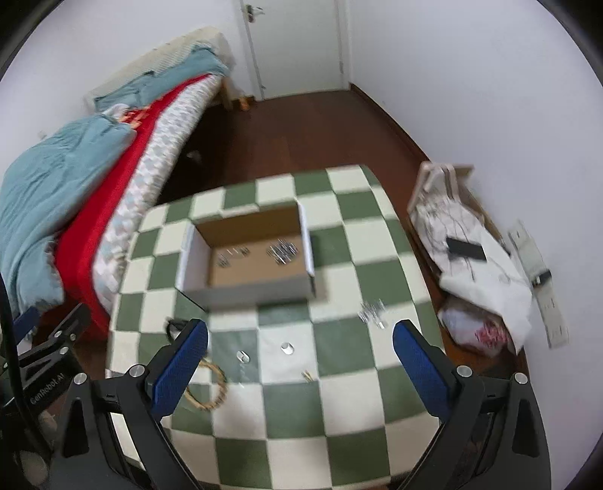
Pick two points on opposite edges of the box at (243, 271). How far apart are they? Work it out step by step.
Real size: about 13.6 cm
Edges: (236, 215), (248, 305)
Size in pixels = sqrt((248 - 236)^2 + (305 - 215)^2) = 91 px
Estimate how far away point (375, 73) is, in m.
1.263
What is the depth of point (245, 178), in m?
1.195
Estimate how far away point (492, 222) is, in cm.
63.6
